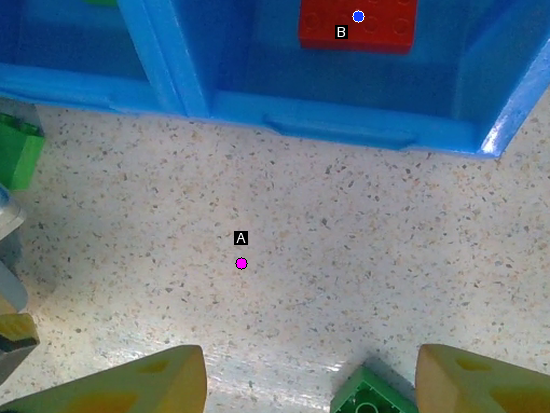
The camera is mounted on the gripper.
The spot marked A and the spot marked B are 161mm apart.
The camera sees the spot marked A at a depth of 270mm.
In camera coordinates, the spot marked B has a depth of 228mm.
